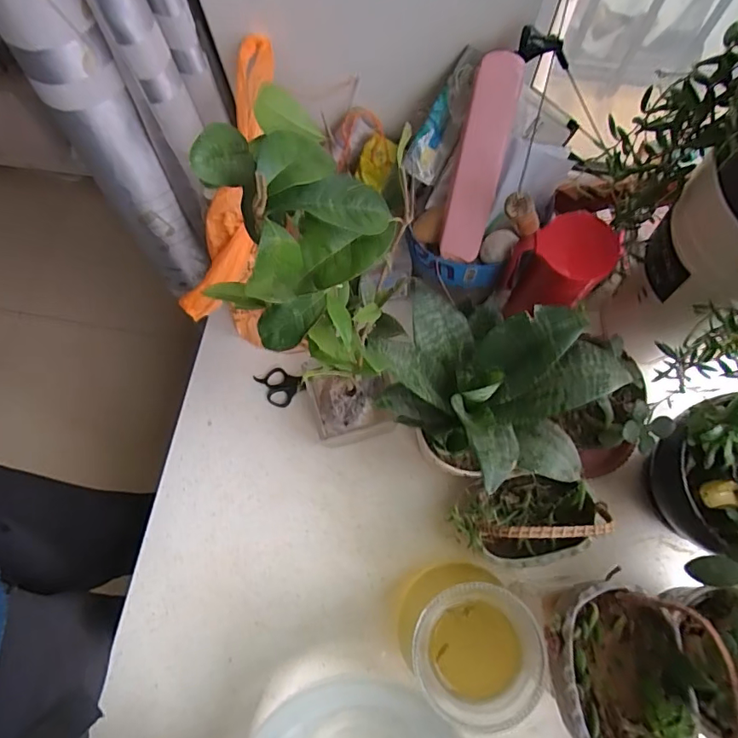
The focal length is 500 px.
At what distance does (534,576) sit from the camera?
59.5 centimetres

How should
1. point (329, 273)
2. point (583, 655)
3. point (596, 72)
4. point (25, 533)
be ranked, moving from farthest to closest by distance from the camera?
point (596, 72), point (25, 533), point (583, 655), point (329, 273)

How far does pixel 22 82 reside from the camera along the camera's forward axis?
117.5 centimetres

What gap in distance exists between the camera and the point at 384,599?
58.6 centimetres

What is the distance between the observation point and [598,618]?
436 mm

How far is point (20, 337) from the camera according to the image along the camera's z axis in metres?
1.442

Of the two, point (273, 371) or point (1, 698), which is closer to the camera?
point (1, 698)

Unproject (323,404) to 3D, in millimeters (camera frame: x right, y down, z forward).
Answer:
(-54, 42, 595)

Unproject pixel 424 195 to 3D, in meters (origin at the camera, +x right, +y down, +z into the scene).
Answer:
(0.067, -0.208, 0.600)

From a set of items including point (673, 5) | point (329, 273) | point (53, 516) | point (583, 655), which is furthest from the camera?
point (673, 5)

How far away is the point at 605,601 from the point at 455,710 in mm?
161

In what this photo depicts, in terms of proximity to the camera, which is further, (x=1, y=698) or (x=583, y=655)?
(x=583, y=655)

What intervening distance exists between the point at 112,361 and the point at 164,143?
40.05 inches

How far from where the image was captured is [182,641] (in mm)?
586

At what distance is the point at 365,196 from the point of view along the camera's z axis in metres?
0.275

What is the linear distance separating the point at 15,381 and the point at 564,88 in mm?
1700

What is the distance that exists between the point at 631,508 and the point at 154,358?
4.200 feet

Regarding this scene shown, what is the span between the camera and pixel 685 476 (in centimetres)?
51.4

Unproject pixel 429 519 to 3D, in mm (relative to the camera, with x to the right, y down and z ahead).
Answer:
(74, 183, 609)

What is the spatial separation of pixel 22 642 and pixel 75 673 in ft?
0.302

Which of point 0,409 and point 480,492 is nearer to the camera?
point 480,492

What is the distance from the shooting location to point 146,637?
0.588 meters

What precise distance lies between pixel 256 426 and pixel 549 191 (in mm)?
463
